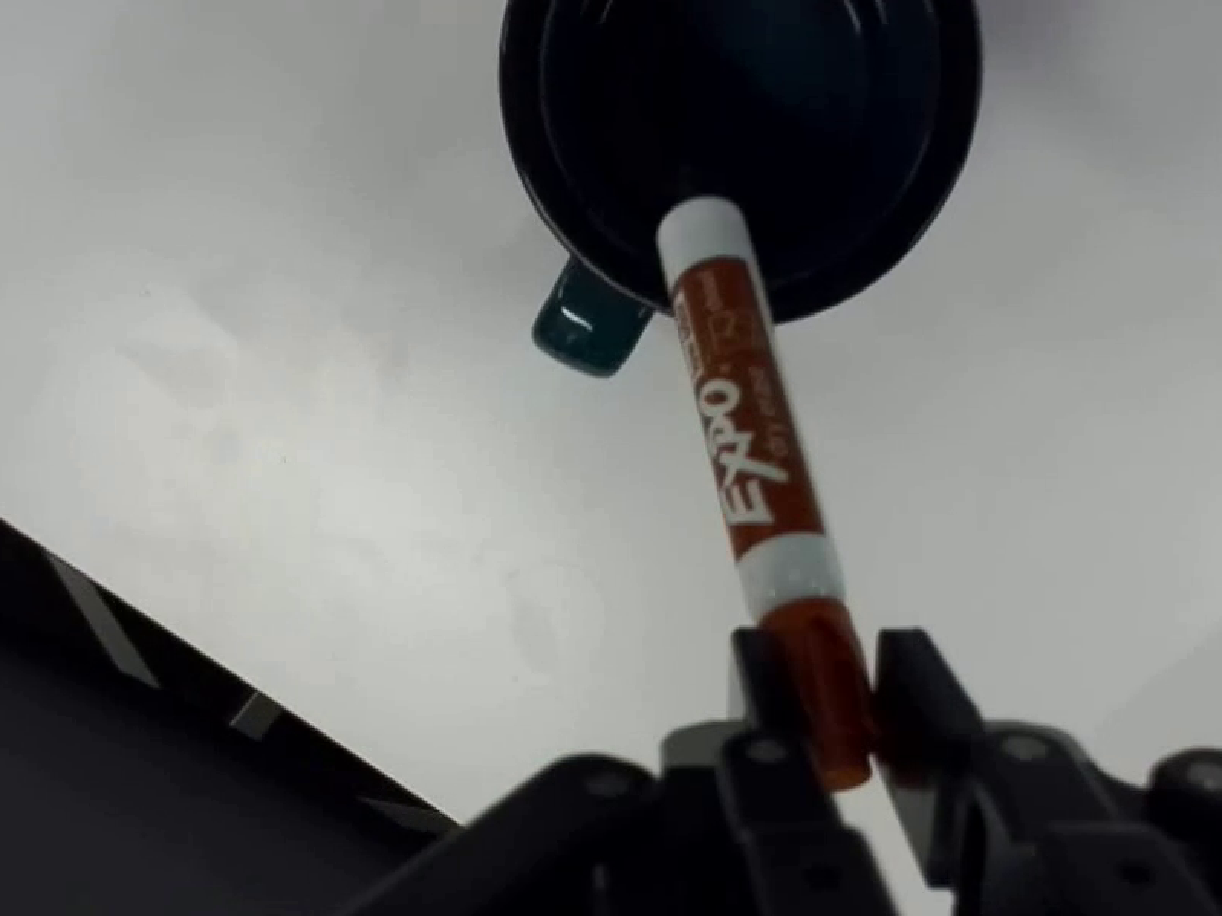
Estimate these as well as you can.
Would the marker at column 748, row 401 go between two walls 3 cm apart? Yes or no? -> yes
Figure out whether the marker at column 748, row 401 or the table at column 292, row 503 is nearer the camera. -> marker
